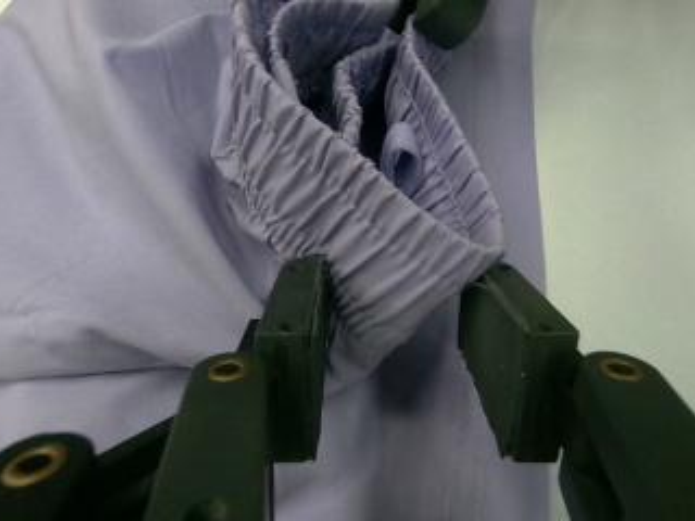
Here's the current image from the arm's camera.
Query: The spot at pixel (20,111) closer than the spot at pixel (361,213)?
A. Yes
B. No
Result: B
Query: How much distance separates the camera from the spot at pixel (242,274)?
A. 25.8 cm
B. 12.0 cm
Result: B
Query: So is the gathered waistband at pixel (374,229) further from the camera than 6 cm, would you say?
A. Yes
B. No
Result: A
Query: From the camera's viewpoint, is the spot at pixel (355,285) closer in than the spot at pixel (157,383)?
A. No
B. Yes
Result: B
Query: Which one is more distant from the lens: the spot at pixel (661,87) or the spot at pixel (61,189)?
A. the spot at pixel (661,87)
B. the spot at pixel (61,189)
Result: A
